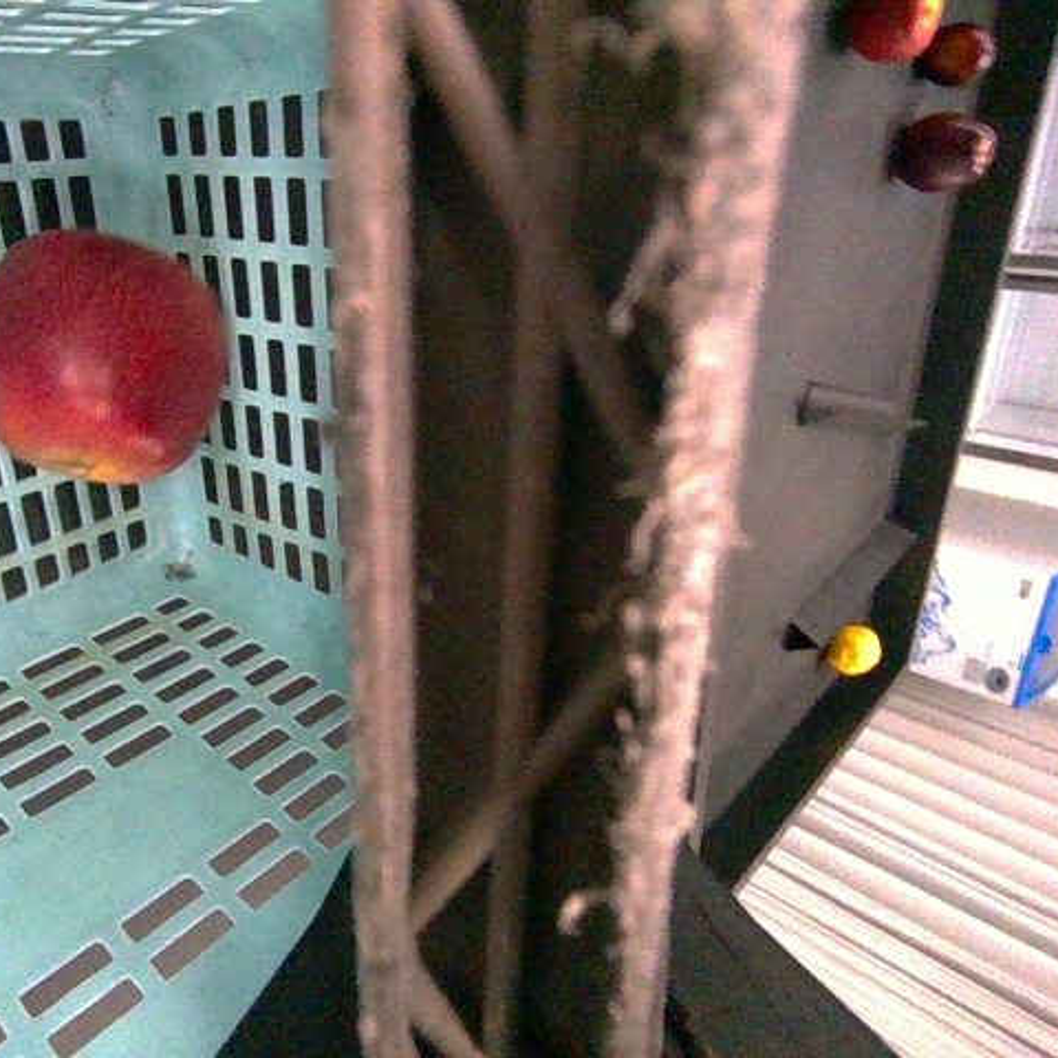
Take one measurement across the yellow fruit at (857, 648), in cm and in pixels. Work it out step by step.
Real span: about 7.8 cm
Edge pixels: (837, 669), (874, 631)
Span in pixels = sqrt((874 - 837)^2 + (669 - 631)^2) = 53 px
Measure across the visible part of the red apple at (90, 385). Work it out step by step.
Real span: about 7.7 cm
Edge pixels: (69, 472), (127, 241)
Span in pixels = sqrt((127 - 69)^2 + (472 - 241)^2) = 238 px
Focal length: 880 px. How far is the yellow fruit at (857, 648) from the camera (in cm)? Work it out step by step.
Distance from the camera = focal length * real span / span in pixels = 880 * 7.8 / 53 = 129.5 cm
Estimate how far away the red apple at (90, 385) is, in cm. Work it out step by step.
Distance from the camera = focal length * real span / span in pixels = 880 * 7.7 / 238 = 28.5 cm
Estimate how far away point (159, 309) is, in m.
0.279
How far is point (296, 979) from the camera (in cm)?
7.9
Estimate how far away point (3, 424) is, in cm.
28.2
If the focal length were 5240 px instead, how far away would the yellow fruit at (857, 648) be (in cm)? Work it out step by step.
Distance from the camera = focal length * real span / span in pixels = 5240 * 7.8 / 53 = 771.2 cm
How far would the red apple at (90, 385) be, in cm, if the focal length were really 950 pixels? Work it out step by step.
Distance from the camera = focal length * real span / span in pixels = 950 * 7.7 / 238 = 30.7 cm
